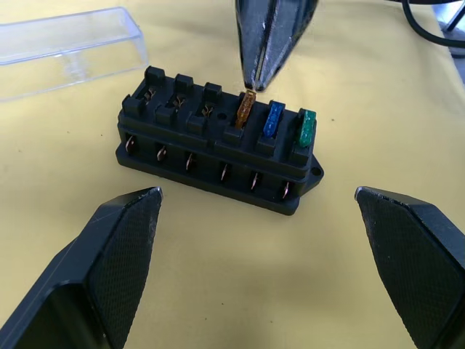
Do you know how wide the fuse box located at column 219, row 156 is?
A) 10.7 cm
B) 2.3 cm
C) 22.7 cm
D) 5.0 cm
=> D
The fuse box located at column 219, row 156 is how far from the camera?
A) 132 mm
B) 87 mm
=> A
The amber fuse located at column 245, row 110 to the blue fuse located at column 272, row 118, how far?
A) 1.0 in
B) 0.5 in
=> B
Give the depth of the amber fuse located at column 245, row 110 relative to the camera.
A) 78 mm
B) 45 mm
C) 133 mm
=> C
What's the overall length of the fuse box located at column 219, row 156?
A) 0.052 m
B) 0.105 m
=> B
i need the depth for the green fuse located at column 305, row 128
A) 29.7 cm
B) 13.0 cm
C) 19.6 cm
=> B
